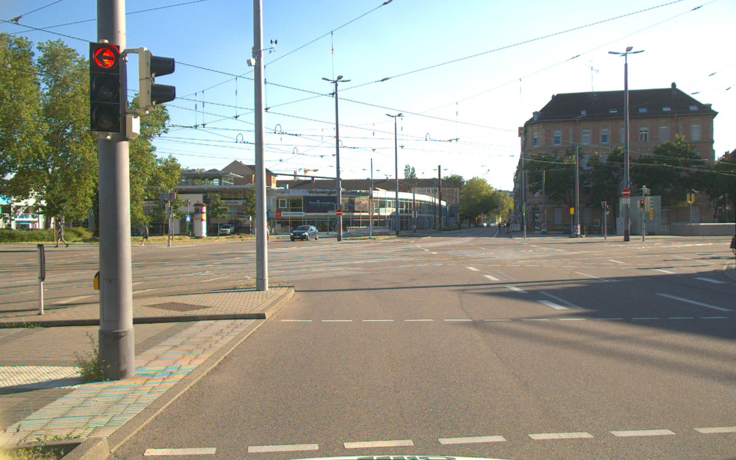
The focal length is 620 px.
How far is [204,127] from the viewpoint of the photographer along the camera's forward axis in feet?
83.2

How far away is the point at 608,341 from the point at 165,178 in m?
72.5

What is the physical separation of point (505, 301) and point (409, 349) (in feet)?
19.3

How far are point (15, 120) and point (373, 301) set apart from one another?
53467 mm

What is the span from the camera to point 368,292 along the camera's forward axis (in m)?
14.6

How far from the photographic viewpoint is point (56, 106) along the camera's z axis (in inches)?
2361

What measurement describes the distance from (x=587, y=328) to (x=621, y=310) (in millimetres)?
2615

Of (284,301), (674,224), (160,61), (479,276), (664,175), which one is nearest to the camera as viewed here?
(160,61)

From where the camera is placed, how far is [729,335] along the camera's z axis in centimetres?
920

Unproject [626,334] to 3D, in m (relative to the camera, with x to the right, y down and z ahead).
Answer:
(3.80, 1.54, 9.29)

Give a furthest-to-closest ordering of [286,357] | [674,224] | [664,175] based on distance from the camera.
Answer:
[664,175], [674,224], [286,357]

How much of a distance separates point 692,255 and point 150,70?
29362 millimetres

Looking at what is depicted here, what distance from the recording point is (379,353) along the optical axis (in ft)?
25.0

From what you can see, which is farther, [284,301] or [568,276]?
[568,276]

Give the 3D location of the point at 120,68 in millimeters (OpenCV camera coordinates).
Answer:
(-2435, -1445, 5934)

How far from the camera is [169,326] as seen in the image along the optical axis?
9497 millimetres

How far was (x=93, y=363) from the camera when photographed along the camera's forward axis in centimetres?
625

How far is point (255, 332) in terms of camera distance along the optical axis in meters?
8.85

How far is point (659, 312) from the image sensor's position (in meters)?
11.8

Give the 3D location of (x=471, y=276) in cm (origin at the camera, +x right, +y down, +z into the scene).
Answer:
(299, 148, 1902)

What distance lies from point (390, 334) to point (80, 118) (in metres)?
64.6

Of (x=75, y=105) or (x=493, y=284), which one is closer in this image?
(x=493, y=284)

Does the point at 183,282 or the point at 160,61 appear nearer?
the point at 160,61
